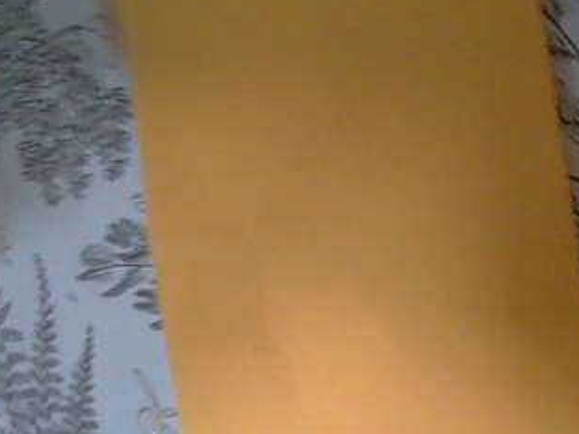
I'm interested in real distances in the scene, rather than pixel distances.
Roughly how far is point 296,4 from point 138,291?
8.0 cm

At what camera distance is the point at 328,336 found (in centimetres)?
14.1

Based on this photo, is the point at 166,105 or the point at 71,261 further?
the point at 71,261

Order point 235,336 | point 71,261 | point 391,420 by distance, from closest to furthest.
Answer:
point 391,420 < point 235,336 < point 71,261

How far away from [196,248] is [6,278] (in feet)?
0.27

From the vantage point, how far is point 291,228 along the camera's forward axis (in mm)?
144

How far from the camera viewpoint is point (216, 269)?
15.8 cm

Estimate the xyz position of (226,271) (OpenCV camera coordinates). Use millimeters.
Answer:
(-13, 12, 156)

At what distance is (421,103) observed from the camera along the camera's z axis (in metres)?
0.13

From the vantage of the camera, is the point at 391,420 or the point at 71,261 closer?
the point at 391,420

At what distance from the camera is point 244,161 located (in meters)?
0.15

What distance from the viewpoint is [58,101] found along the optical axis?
19.2cm

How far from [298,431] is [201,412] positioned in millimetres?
28

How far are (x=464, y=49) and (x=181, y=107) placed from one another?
2.69 inches

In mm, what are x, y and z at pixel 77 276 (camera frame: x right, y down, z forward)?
(-56, 16, 194)

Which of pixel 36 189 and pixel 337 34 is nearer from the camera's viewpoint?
pixel 337 34

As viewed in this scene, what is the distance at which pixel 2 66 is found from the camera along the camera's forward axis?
0.676 ft

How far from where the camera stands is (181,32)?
0.533 feet

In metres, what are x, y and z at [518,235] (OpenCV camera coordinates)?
(0.038, 0.003, 0.118)

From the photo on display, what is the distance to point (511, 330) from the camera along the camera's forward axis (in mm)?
120

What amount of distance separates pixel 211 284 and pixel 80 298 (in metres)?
0.05

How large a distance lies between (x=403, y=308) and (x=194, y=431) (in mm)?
65

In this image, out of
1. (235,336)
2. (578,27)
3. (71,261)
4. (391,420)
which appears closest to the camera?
(578,27)
